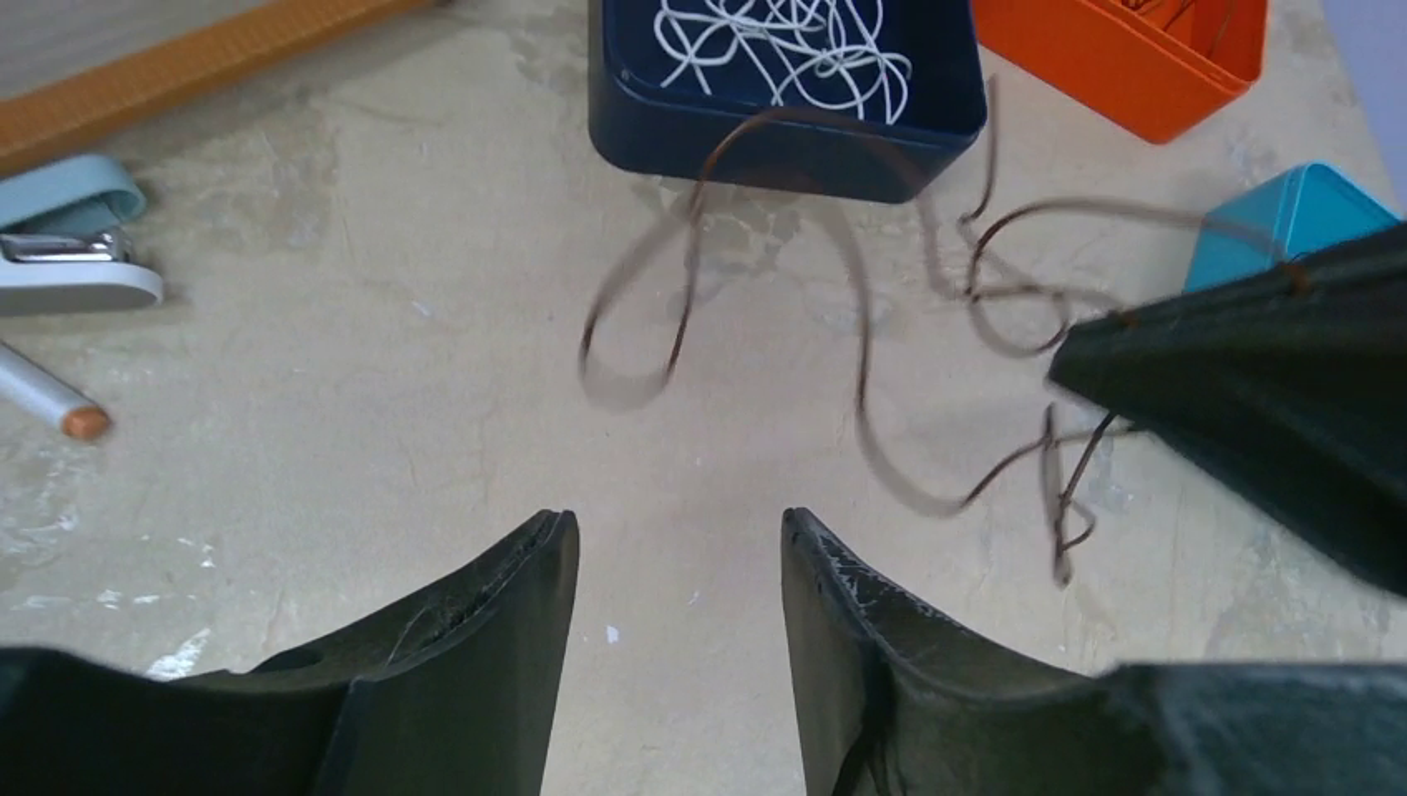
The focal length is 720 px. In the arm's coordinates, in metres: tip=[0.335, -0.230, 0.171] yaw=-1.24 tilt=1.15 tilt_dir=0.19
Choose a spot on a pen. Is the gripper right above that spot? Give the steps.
Pen: at (32, 388)
Going straight down, the gripper lands at: (582, 573)
Offset right in the image ≈ -0.193 m
Offset up in the image ≈ 0.057 m
Image right, in the arm's axes = (cos(yaw), sin(yaw)) = (cos(-1.24), sin(-1.24)) = (0.325, -0.946)
Image up, in the arm's axes = (-sin(yaw), cos(yaw)) = (0.946, 0.325)
Move = offset right × image right + offset up × image up = -0.193 × (0.325, -0.946) + 0.057 × (0.946, 0.325) = (-0.009, 0.201) m
Target = tip + move = (0.335, -0.230) + (-0.009, 0.201) = (0.326, -0.029) m
Distance to move = √((-0.009)² + 0.201²) = 0.201 m
Lined up (within 0.02 m)? 0.201 ≥ 0.02, so no
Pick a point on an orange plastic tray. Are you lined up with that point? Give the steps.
Orange plastic tray: at (1150, 75)
Going straight down, the gripper lands at: (582, 573)
Offset right in the image ≈ 0.310 m
Offset up in the image ≈ 0.288 m
Image right, in the arm's axes = (cos(yaw), sin(yaw)) = (cos(-1.24), sin(-1.24)) = (0.325, -0.946)
Image up, in the arm's axes = (-sin(yaw), cos(yaw)) = (0.946, 0.325)
Move = offset right × image right + offset up × image up = 0.310 × (0.325, -0.946) + 0.288 × (0.946, 0.325) = (0.373, -0.200) m
Target = tip + move = (0.335, -0.230) + (0.373, -0.200) = (0.708, -0.430) m
Distance to move = √(0.373² + (-0.200)²) = 0.423 m
Lined up (within 0.02 m)? 0.423 ≥ 0.02, so no
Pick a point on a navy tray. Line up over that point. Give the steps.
Navy tray: at (657, 125)
Going straight down, the gripper lands at: (582, 573)
Offset right in the image ≈ 0.016 m
Offset up in the image ≈ 0.186 m
Image right, in the arm's axes = (cos(yaw), sin(yaw)) = (cos(-1.24), sin(-1.24)) = (0.325, -0.946)
Image up, in the arm's axes = (-sin(yaw), cos(yaw)) = (0.946, 0.325)
Move = offset right × image right + offset up × image up = 0.016 × (0.325, -0.946) + 0.186 × (0.946, 0.325) = (0.181, 0.045) m
Target = tip + move = (0.335, -0.230) + (0.181, 0.045) = (0.516, -0.185) m
Distance to move = √(0.181² + 0.045²) = 0.187 m
Already lined up (within 0.02 m)? 0.187 ≥ 0.02, so no
